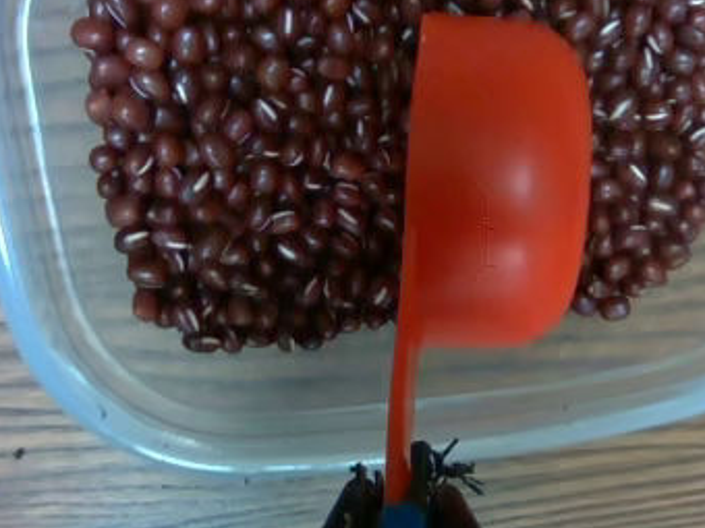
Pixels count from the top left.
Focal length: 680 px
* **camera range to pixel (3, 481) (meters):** 0.202
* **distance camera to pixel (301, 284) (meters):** 0.154
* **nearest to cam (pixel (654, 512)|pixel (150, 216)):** pixel (150, 216)
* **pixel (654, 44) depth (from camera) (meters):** 0.141
